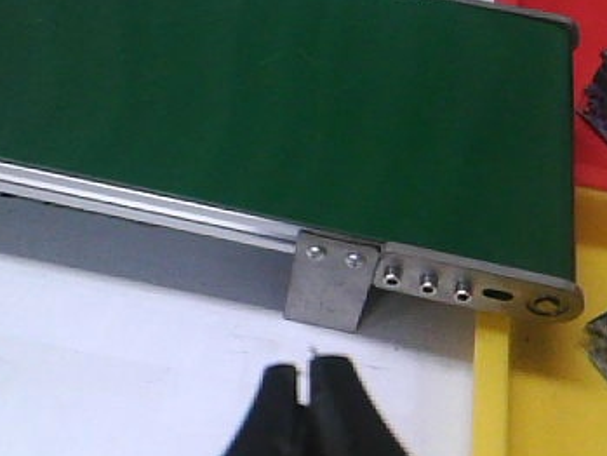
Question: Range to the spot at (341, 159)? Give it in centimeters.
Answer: Maybe 35.5 centimeters.

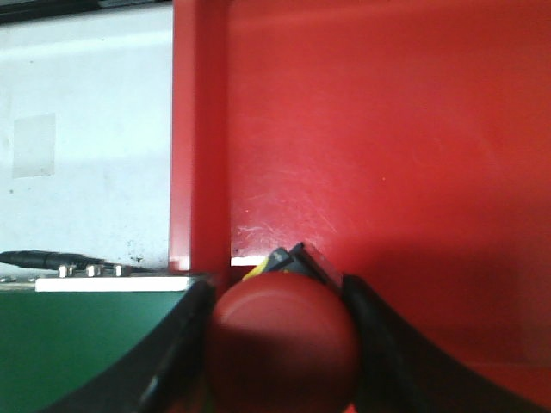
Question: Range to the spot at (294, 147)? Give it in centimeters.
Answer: Maybe 24.6 centimeters.

